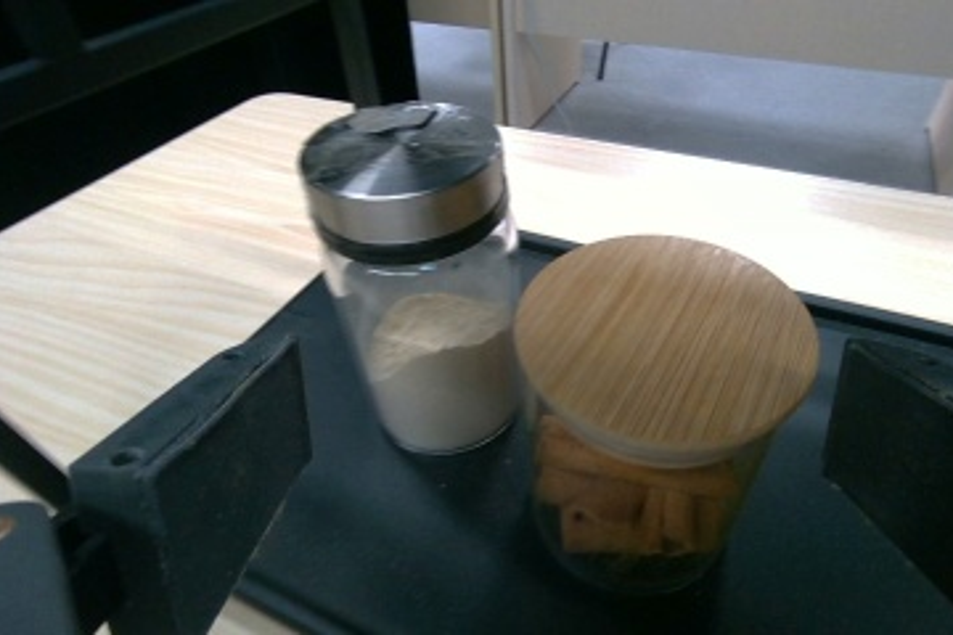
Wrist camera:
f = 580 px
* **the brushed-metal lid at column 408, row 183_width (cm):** 5.3
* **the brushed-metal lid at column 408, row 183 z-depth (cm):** 14.7
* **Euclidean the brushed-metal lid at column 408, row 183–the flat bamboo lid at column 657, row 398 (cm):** 8.2
